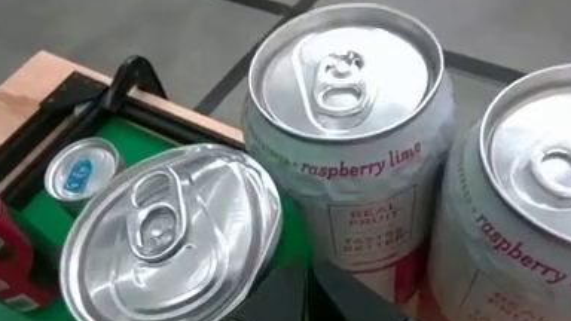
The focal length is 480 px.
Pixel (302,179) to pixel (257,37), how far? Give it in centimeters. 178.1 cm
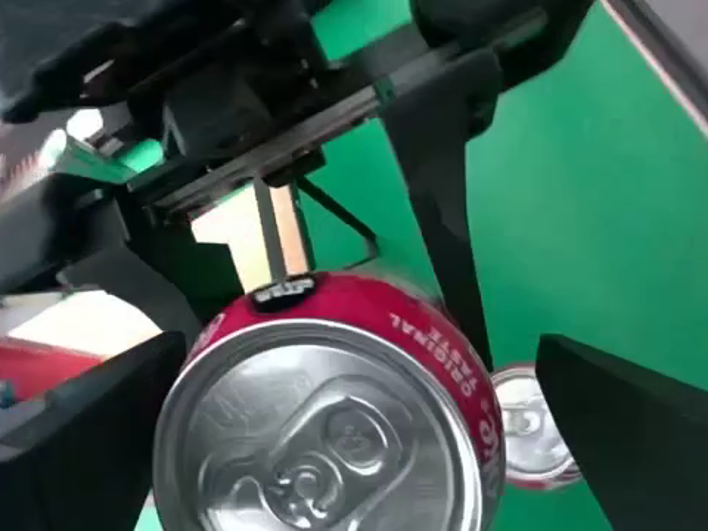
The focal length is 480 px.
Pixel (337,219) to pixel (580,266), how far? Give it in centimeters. 22.9 cm
